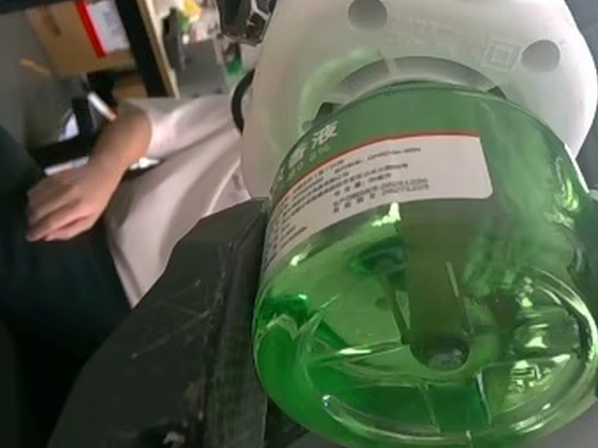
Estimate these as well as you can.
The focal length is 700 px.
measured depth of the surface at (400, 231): 2.9 inches
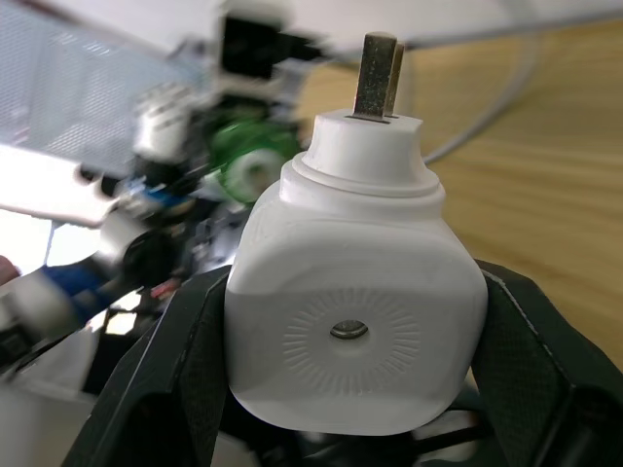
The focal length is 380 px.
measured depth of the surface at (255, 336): 3.1 inches
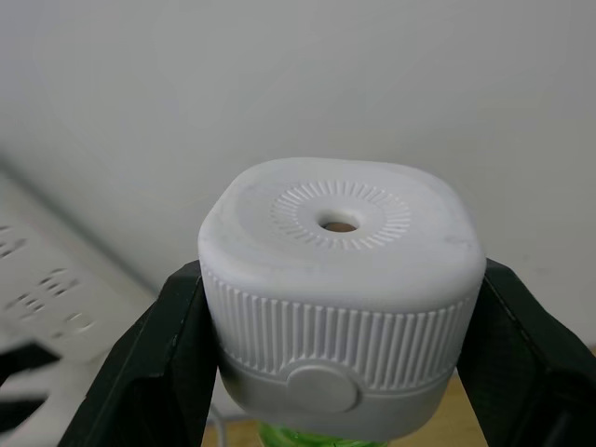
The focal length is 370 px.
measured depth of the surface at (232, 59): 7.3 inches
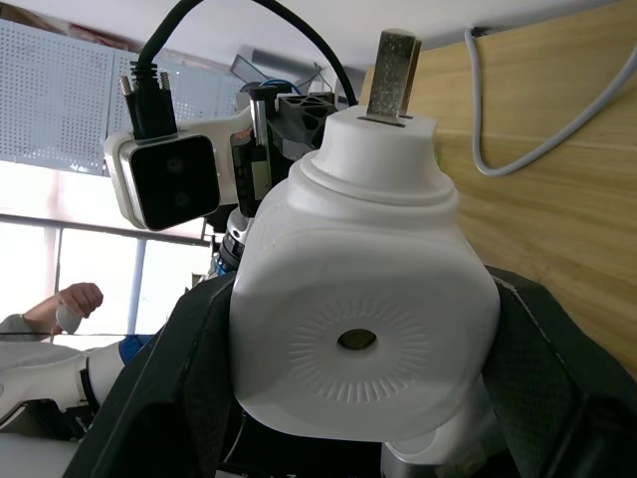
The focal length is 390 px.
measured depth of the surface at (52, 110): 42.9 inches
